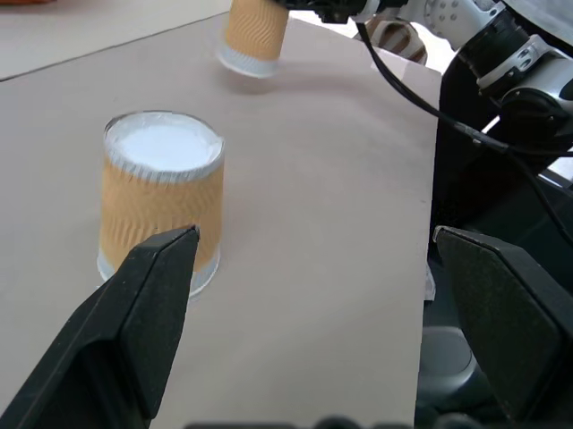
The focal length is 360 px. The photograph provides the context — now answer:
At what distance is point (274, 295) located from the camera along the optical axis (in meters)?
0.212

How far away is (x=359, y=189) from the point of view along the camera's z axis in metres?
0.316

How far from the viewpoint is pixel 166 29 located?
47.7cm

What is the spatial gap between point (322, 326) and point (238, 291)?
53mm

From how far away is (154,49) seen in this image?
0.421m

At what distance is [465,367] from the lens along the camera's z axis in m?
0.372

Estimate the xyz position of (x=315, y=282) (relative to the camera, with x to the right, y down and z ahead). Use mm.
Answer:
(18, 44, 227)

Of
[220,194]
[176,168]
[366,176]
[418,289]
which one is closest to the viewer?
[176,168]

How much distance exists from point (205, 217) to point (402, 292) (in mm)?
144

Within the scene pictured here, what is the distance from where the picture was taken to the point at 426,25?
0.371 meters

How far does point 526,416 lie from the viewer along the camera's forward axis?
0.214ft

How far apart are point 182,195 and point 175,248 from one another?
79mm

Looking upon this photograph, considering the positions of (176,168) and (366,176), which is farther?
(366,176)

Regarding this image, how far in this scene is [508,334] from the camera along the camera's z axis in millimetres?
71

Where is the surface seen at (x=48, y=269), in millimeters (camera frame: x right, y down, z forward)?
(-130, 30, 188)

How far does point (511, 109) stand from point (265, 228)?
29.1cm

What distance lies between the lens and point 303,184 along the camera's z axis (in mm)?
301

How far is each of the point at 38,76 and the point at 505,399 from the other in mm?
407

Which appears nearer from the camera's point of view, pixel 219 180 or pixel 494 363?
pixel 494 363

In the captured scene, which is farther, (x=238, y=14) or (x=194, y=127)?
(x=238, y=14)

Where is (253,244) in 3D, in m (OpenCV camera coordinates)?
(-0.023, 0.020, 0.238)

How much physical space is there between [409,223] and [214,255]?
0.565 ft

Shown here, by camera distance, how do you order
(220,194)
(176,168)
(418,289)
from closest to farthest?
(176,168) → (220,194) → (418,289)
